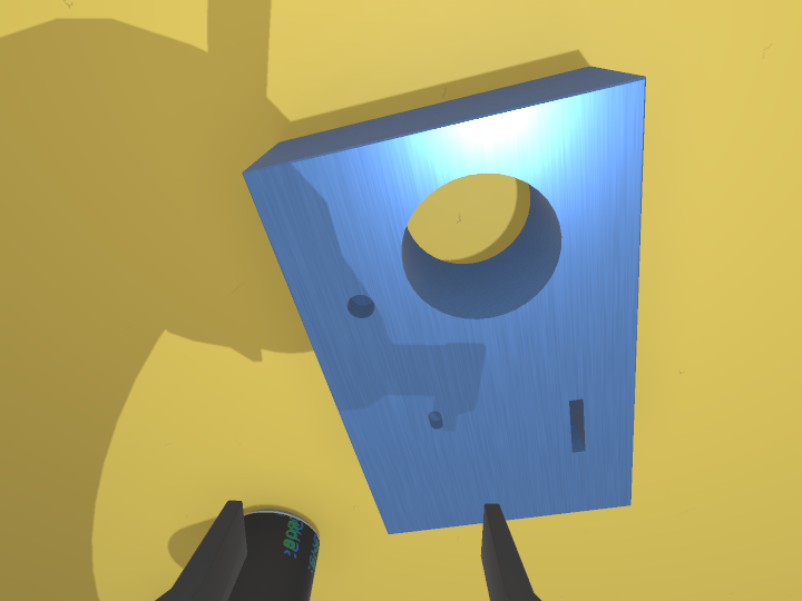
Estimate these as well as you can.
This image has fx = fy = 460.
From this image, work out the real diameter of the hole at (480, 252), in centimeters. 4.6 centimetres
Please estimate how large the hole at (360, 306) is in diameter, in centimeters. 0.9 centimetres
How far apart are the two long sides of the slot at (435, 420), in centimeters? 0.5 centimetres
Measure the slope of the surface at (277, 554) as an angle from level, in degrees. 90 deg
